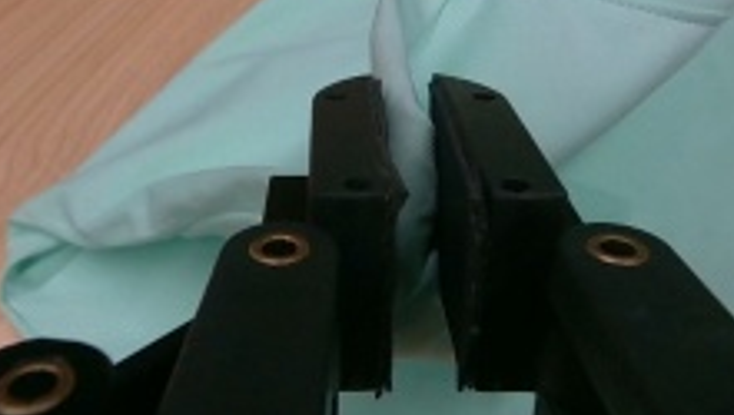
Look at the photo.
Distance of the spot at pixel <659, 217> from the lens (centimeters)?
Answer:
17.0 cm
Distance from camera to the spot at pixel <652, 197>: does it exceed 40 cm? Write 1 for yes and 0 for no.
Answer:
0
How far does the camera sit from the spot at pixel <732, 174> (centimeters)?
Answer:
17.6 cm
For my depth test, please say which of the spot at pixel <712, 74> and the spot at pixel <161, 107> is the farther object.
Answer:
The spot at pixel <161, 107>
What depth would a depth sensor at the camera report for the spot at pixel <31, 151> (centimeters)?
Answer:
21.9 cm
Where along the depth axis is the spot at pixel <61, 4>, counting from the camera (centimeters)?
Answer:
24.7 cm
